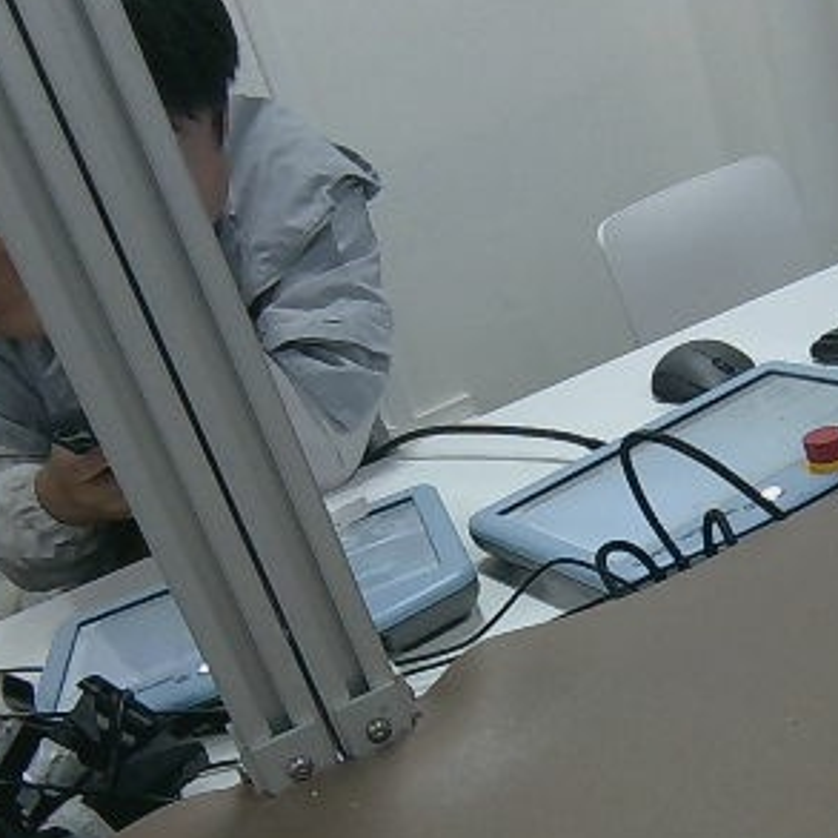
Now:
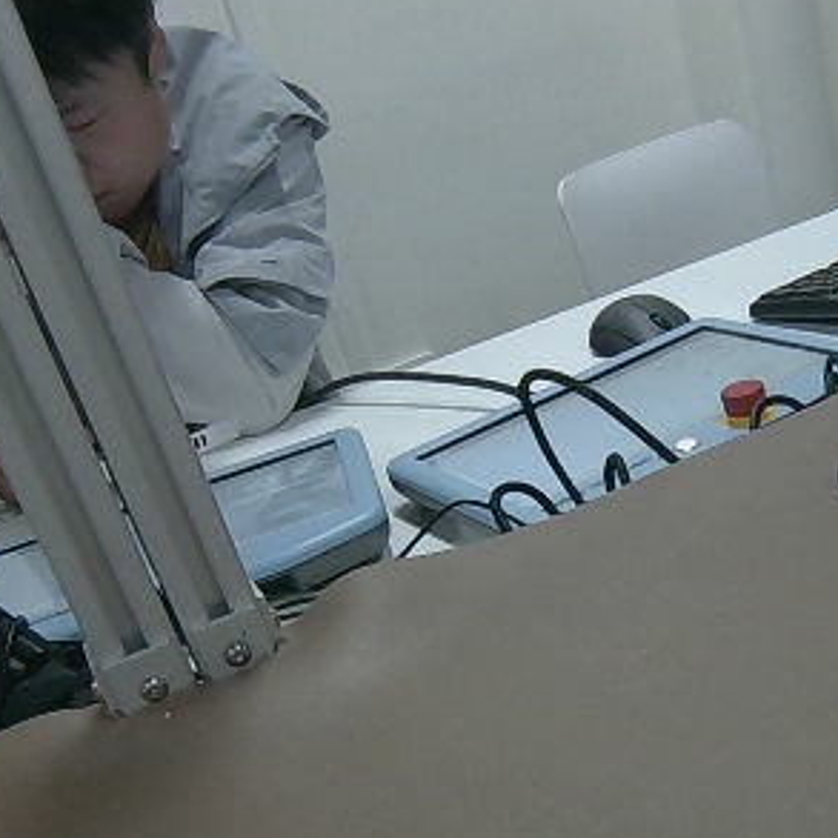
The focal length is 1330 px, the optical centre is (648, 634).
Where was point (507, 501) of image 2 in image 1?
[611, 561]
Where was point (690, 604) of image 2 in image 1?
[829, 667]
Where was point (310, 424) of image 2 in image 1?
[378, 480]
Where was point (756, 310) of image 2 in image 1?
[818, 351]
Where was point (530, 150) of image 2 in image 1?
[561, 192]
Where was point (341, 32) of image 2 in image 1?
[373, 86]
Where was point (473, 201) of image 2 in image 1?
[506, 245]
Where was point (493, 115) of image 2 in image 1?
[523, 160]
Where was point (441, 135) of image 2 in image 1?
[473, 182]
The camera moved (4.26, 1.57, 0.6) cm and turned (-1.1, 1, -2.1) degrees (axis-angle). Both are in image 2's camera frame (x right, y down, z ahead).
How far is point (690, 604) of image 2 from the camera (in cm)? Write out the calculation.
Same point in image 1: (829, 667)
Lens distortion: small
Corrected for the turn = (829, 667) rotated by (1.1, -1, 2.1) degrees = (804, 648)
Shift in x = 804 - 690 = 114 px
Pixels from centre = 804 - 648 = 156 px
Depth = (focal length * move right - pixels from centre * move ahead) / shift = (1330 * 4.26 - 156 * 0.6) / 114 = (5665.8 - 93.6) / 114 = 5572.2 / 114 = 48.9 cm
